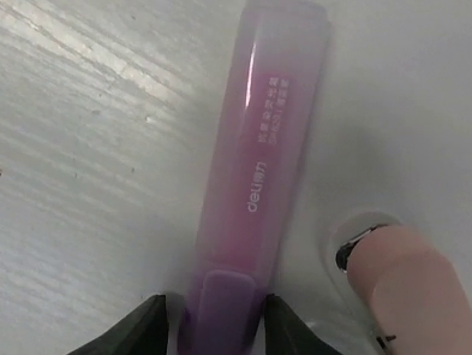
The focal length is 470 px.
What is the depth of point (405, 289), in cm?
11.0
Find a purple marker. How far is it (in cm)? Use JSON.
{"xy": [282, 40], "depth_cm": 13.1}
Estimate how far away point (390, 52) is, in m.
0.133
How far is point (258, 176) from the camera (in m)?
0.137
